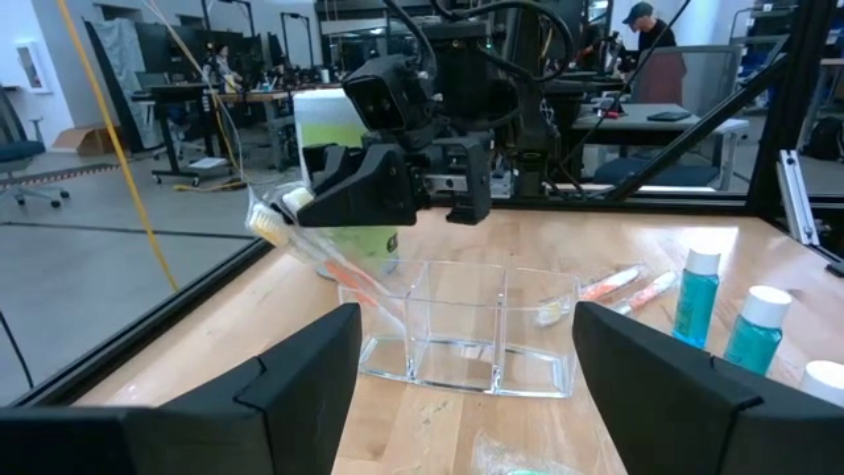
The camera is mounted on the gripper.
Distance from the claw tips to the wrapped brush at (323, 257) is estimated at 0.206 m.
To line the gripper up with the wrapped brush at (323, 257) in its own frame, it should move 0.082 m left and 0.057 m down.
